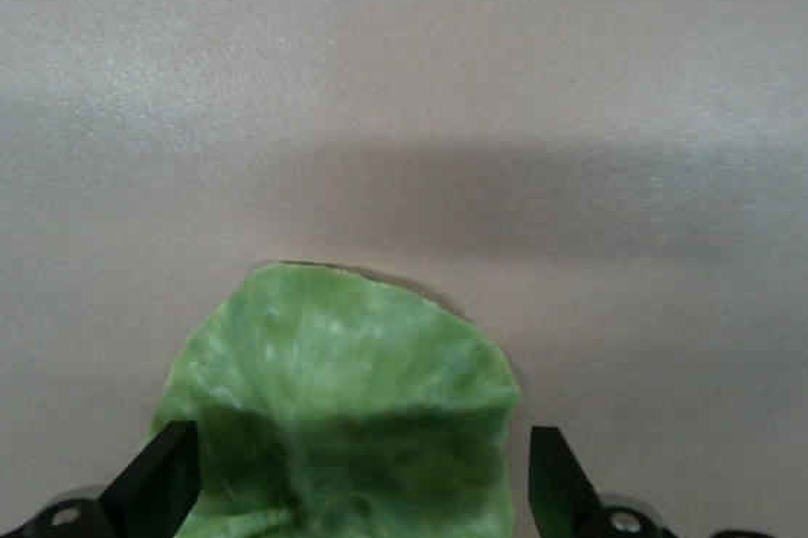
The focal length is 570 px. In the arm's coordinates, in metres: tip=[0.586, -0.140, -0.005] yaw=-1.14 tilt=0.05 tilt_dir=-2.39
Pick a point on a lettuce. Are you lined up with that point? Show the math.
Lettuce: pixel (345, 431)
Going straight down, the gripper lands at: (364, 453)
Offset right in the image: about -0.003 m
Offset up in the image: about 0.017 m
Image right, in the arm's axes = (cos(yaw), sin(yaw)) = (cos(-1.14), sin(-1.14)) = (0.418, -0.909)
Image up, in the arm's axes = (-sin(yaw), cos(yaw)) = (0.909, 0.418)
Move = offset right * image right + offset up * image up = -0.003 * (0.418, -0.909) + 0.017 * (0.909, 0.418) = (0.014, 0.010) m
Goal = tip + move = (0.586, -0.140) + (0.014, 0.010) = (0.600, -0.130) m
Length of the move = sqrt(0.014^2 + 0.010^2) = 0.017 m
Lined up (within 0.02 m)? 0.017 < 0.02, so yes
